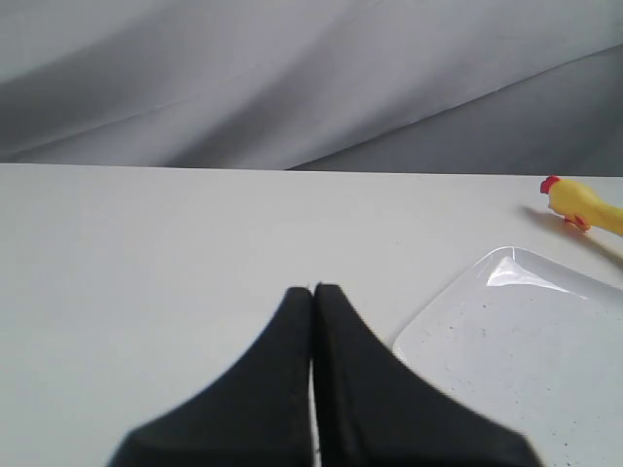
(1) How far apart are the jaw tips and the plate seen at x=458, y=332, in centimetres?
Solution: 31.6
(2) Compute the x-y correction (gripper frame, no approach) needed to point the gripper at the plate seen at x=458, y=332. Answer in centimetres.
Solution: right by 12.2 and down by 16.4
